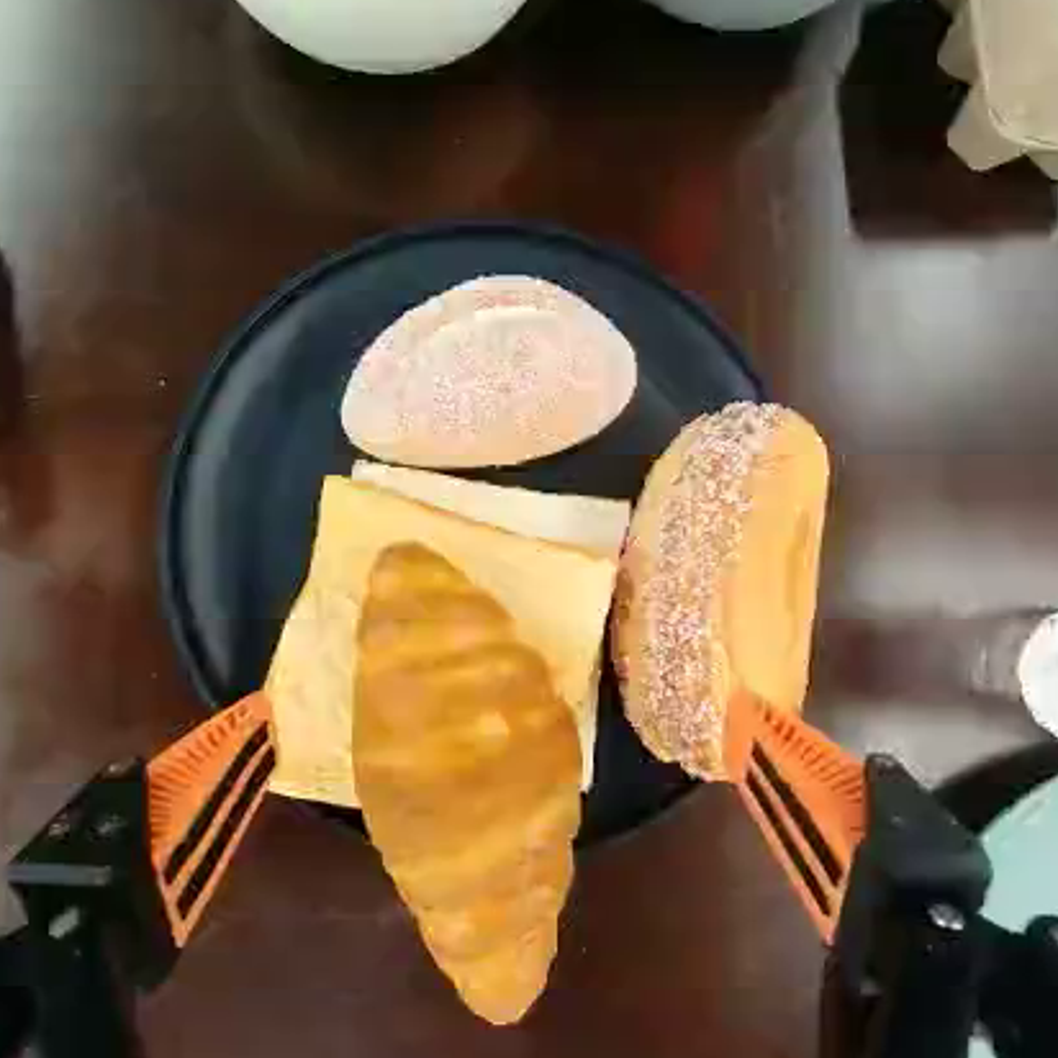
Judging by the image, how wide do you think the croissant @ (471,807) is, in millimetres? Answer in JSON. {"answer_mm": 64}
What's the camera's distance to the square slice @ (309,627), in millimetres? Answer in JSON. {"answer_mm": 207}
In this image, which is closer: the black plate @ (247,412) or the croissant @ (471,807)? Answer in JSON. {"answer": "croissant"}
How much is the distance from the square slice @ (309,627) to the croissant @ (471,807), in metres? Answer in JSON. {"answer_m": 0.083}
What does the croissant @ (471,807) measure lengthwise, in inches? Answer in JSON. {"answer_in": 5.0}
